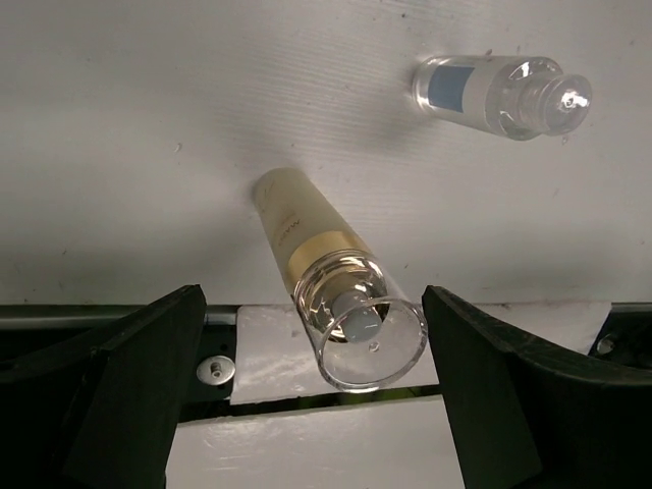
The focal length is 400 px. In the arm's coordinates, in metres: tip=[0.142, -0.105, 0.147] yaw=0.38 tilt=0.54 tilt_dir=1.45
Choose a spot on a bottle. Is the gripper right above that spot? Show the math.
Bottle: pixel (326, 275)
Spot straight below the gripper: (313, 293)
Error right in the picture ≈ 0.006 m
Error up in the picture ≈ 0.005 m
Picture right, in the arm's axes = (cos(yaw), sin(yaw)) = (cos(0.38), sin(0.38)) = (0.929, 0.371)
Picture up, in the arm's axes = (-sin(yaw), cos(yaw)) = (-0.371, 0.929)
Move = error right · picture right + error up · picture up = 0.006 · (0.929, 0.371) + 0.005 · (-0.371, 0.929) = (0.004, 0.007) m
New position = tip + move = (0.142, -0.105) + (0.004, 0.007) = (0.146, -0.098) m
Length of the move = √(0.004² + 0.007²) = 0.008 m
Lined up (within 0.02 m)? 0.008 < 0.02, so yes
